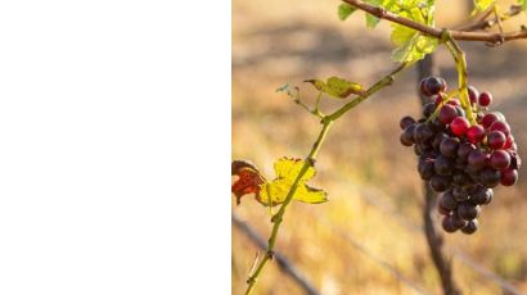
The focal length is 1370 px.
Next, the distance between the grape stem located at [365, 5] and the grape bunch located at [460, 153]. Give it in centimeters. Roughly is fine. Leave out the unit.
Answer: 15
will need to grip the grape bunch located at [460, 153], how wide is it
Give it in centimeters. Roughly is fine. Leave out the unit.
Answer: 8
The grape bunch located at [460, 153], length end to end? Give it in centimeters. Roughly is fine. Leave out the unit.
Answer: 13
